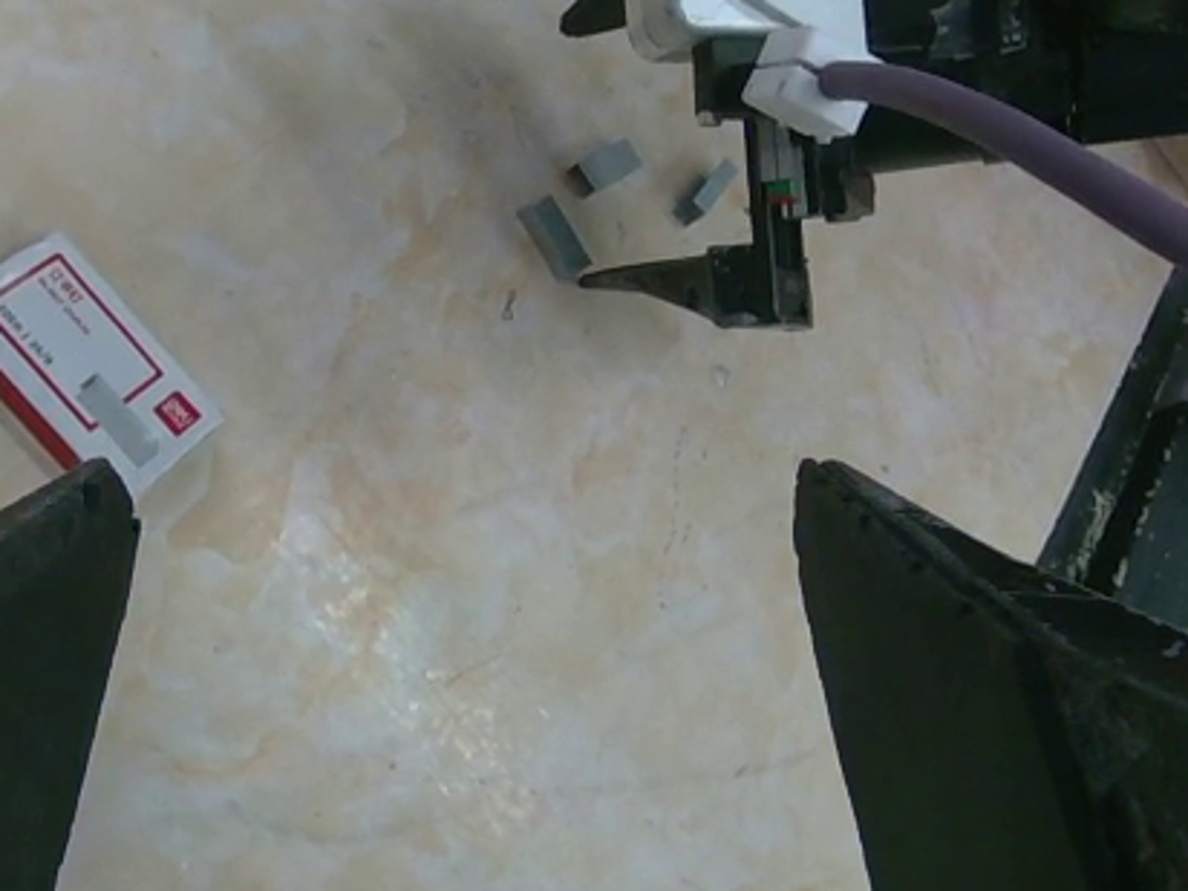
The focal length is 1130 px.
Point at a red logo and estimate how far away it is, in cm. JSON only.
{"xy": [177, 416], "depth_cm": 29.9}
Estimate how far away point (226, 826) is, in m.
0.282
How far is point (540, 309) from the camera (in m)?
0.394
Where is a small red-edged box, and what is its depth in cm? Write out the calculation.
Pixel: (44, 330)
Edge pixels: (18, 420), (134, 317)
Apparent size = √((134 − 18)² + (420 − 317)²) = 155 px
Physical size ≈ 4.0 cm
Depth = focal length × physical size ÷ apparent size = 1130 × 4.0 ÷ 155 = 29.2 cm
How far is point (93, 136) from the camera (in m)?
0.328
